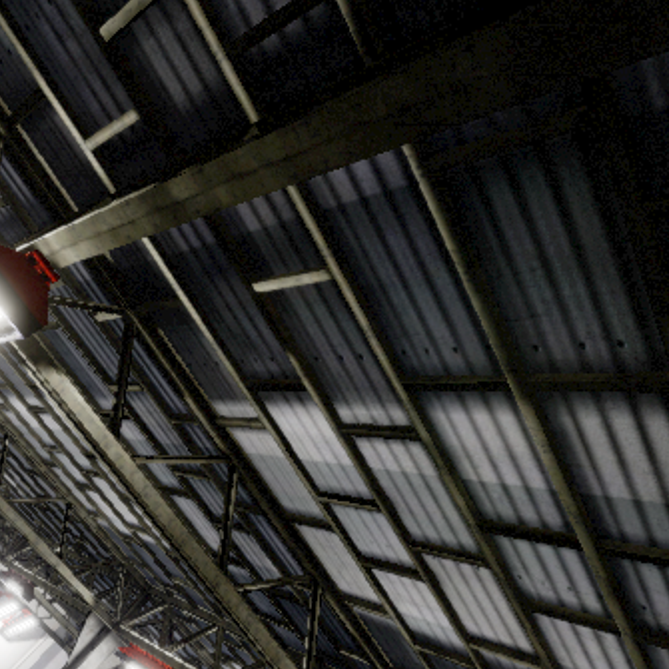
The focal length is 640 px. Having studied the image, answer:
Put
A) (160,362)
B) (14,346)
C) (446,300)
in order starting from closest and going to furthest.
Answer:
(446,300) → (14,346) → (160,362)

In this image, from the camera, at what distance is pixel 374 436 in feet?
16.6

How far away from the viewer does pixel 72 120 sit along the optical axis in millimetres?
4941

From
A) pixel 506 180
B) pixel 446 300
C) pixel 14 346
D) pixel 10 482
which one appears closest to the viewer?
pixel 506 180

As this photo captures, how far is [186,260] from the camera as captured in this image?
5.29 m

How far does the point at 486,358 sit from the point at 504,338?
299 mm

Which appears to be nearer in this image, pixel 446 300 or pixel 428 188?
pixel 428 188

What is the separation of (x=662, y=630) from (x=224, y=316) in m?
4.12

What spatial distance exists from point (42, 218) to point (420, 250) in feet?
14.2

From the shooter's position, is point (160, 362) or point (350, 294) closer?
point (350, 294)

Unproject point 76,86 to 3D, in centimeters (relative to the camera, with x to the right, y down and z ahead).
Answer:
(-187, -180, 475)

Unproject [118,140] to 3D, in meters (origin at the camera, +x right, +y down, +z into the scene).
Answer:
(-1.60, -1.44, 4.84)

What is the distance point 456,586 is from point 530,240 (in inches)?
154

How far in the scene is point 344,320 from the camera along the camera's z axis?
14.9 ft

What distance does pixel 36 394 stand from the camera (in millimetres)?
10074

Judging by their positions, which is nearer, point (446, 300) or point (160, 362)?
point (446, 300)

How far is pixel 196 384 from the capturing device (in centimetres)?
657

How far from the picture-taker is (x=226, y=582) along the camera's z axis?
6645 mm

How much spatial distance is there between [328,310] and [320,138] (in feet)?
8.27

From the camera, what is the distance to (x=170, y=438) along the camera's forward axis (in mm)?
7974

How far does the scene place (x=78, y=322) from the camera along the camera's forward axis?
7445 millimetres

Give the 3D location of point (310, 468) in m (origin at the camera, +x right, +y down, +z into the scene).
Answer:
(-0.23, 1.31, 6.23)

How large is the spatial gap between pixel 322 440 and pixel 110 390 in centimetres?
346
